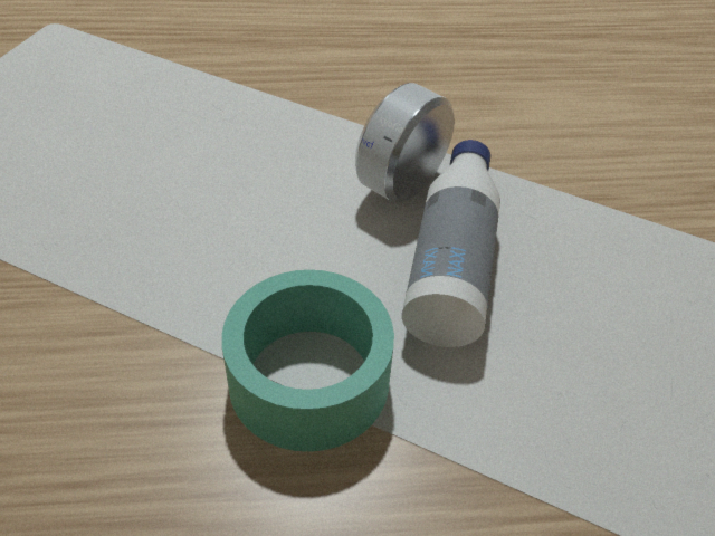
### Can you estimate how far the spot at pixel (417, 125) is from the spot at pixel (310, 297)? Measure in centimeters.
14.7

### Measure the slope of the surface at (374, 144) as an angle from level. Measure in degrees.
61

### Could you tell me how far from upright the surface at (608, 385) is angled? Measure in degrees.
90

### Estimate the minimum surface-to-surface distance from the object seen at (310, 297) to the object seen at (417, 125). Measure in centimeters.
9.9

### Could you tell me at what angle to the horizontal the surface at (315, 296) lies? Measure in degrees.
90

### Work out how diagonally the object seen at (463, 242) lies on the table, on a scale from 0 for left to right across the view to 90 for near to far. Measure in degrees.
78

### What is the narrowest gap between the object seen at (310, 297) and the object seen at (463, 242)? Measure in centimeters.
1.6

